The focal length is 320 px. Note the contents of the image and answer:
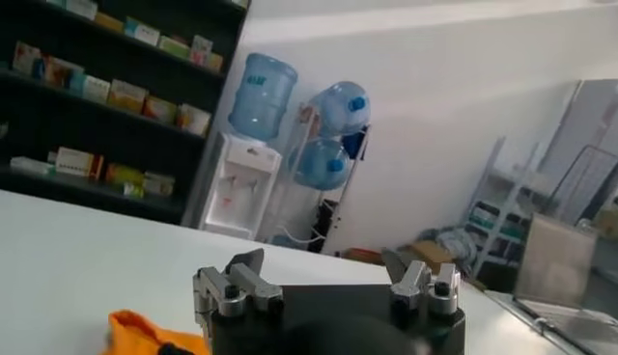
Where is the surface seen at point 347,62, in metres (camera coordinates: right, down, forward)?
(0.230, -0.730, 1.928)

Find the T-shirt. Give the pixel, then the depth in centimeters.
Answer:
(135, 333), 30.5 centimeters

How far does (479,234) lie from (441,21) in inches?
63.03

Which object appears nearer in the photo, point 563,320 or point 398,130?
point 563,320

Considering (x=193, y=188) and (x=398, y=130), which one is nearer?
(x=193, y=188)

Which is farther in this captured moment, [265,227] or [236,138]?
[265,227]

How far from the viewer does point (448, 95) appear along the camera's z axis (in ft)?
7.28

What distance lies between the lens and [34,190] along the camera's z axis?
4.958ft

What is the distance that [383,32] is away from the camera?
6.391 feet

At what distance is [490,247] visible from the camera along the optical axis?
2.35m

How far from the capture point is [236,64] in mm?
1719

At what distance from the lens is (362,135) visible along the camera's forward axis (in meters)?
1.74

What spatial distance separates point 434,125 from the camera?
2.25 meters

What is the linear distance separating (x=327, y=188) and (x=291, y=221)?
49.4 centimetres

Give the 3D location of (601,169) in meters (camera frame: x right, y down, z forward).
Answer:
(2.241, -0.102, 2.425)

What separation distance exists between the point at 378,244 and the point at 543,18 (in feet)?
6.69

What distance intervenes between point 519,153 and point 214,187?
2454mm

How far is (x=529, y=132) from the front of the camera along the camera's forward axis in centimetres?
256.8
